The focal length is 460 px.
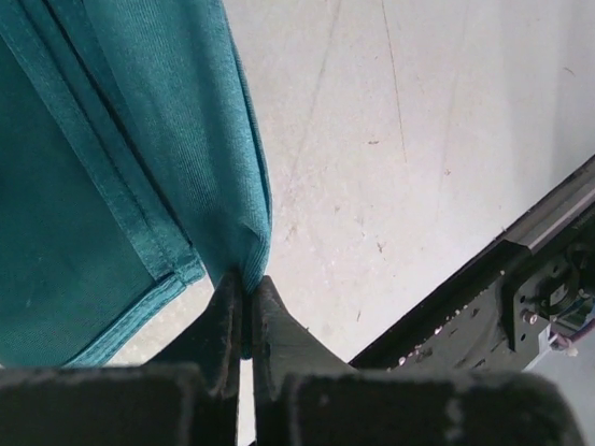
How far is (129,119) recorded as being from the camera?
15.0 centimetres

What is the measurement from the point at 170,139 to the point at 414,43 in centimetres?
13.6

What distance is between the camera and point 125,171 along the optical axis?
6.16 inches

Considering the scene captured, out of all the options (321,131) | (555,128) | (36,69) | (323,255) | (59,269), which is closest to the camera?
(36,69)

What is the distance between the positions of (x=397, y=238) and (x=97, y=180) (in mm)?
162

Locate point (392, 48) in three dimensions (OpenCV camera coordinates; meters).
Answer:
(0.042, -0.078, 0.213)

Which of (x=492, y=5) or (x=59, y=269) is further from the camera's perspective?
(x=492, y=5)

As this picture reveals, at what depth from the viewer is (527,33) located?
0.886ft

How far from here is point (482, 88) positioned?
0.857 ft

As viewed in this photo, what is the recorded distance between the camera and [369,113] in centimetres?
21.7

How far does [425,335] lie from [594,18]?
0.23 m

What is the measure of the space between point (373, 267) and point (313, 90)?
0.341 ft

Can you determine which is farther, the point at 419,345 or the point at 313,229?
the point at 419,345

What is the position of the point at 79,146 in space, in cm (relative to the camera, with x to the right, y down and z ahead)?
(-7.2, -2.5, 14.7)

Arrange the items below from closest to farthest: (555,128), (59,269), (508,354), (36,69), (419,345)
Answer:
(36,69) < (59,269) < (419,345) < (555,128) < (508,354)

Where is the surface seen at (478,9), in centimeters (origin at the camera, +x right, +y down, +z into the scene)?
(8.9, -10.7, 23.9)

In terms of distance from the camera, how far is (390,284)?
0.27 meters

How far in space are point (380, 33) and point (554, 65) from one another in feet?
0.49

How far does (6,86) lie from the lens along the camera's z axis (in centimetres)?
13.0

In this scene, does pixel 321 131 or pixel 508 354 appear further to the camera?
pixel 508 354

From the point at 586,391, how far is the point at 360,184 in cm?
45.4

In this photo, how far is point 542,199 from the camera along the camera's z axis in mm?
344

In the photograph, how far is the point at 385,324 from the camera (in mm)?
275
